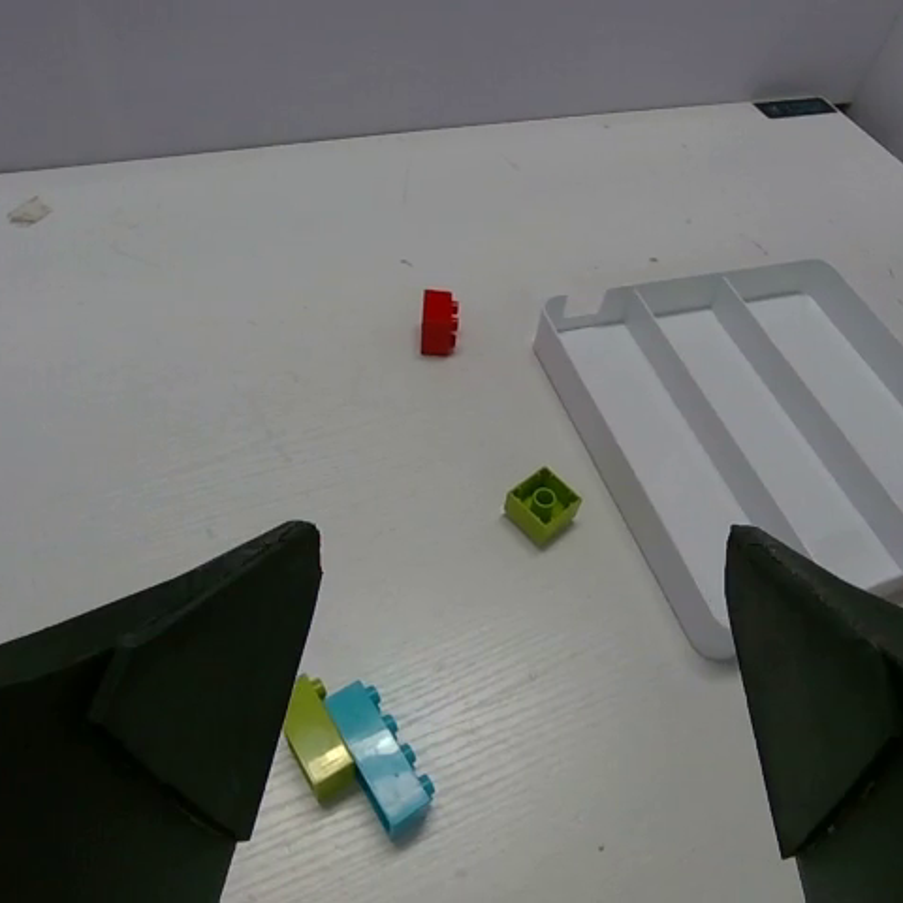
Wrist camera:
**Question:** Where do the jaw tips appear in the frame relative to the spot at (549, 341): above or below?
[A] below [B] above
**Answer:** A

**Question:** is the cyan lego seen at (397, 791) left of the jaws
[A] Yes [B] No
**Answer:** A

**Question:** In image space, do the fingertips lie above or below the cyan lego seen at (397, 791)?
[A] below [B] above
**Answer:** B

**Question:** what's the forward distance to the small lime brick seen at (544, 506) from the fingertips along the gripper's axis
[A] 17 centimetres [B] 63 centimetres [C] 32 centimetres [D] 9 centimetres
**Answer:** A

